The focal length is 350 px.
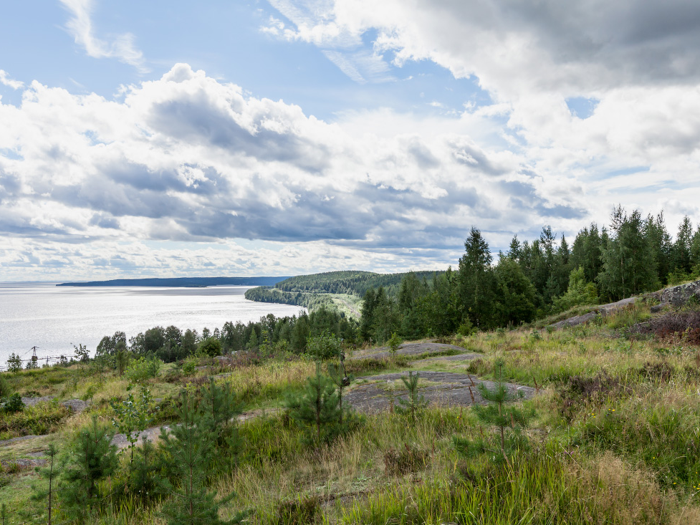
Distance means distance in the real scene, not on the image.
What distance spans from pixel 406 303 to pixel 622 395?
72506 mm

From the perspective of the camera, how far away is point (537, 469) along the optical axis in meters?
3.71

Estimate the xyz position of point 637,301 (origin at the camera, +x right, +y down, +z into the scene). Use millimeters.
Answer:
(17464, 2452, 22184)

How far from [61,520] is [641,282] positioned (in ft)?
201

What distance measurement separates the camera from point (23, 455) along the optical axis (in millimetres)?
7912

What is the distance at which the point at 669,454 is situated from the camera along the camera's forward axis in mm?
4113

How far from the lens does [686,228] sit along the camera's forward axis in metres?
73.1

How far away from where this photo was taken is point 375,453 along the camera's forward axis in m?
5.37

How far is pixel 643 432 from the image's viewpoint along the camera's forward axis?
14.7 ft

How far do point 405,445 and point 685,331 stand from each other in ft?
42.0

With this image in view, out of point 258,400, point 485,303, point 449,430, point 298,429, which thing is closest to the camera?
point 449,430

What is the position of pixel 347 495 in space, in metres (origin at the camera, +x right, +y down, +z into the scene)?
(-0.04, 2.76, 4.11)

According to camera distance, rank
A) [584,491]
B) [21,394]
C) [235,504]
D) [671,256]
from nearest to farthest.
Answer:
1. [584,491]
2. [235,504]
3. [21,394]
4. [671,256]

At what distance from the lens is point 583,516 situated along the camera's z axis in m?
3.08

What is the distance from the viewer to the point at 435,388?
907 centimetres

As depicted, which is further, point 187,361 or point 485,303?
point 485,303

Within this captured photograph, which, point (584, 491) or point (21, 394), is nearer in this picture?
point (584, 491)

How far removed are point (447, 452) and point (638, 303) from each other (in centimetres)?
2321

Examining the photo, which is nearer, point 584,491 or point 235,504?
point 584,491

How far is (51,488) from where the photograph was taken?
4619mm

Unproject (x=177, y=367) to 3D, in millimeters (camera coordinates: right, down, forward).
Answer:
(-11562, 7033, 22713)

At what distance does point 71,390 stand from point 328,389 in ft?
70.4

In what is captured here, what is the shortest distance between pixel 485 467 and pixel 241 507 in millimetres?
2906
